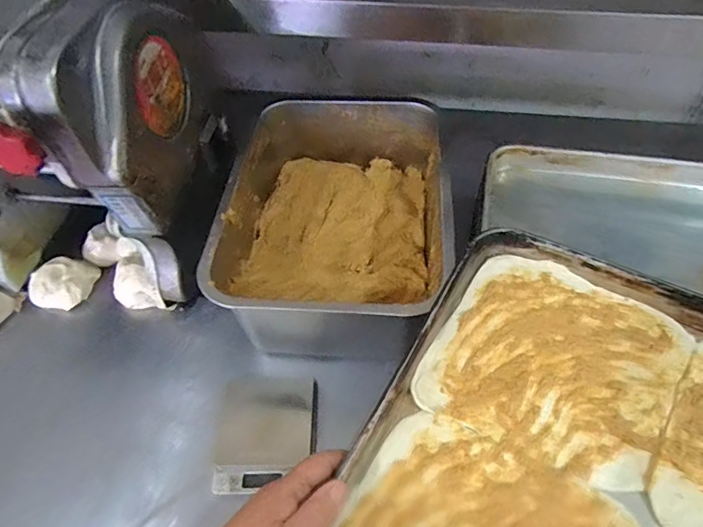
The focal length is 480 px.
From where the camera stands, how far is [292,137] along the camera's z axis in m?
0.713

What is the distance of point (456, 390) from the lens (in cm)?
39.3

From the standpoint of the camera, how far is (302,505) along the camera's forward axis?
0.319 m

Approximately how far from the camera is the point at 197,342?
0.642 m

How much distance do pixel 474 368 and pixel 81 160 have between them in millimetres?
383

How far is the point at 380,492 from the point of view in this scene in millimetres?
350

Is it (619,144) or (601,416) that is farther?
(619,144)

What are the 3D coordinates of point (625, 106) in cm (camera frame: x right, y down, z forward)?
(50.9, -29.2, 88.2)

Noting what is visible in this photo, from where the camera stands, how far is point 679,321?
1.389ft

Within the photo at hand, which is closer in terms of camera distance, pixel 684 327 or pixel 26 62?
pixel 26 62

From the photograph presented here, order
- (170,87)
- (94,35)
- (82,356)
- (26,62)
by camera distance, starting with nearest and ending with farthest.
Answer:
(26,62)
(94,35)
(170,87)
(82,356)

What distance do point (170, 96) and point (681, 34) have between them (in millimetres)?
807

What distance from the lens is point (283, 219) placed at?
662 millimetres

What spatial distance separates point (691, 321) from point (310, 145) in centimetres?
53.8

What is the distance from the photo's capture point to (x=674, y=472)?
0.349 meters

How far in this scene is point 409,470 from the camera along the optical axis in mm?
357

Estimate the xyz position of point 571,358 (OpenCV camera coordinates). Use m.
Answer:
(0.188, 0.081, 0.407)

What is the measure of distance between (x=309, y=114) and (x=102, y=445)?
1.727 feet

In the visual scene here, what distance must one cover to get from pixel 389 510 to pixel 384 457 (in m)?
0.039

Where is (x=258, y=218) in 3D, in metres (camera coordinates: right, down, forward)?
(-0.127, -0.061, 0.653)

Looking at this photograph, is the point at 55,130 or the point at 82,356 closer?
the point at 55,130

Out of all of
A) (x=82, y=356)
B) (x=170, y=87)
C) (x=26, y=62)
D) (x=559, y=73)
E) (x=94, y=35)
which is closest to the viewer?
(x=26, y=62)

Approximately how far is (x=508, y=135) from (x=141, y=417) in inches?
32.69
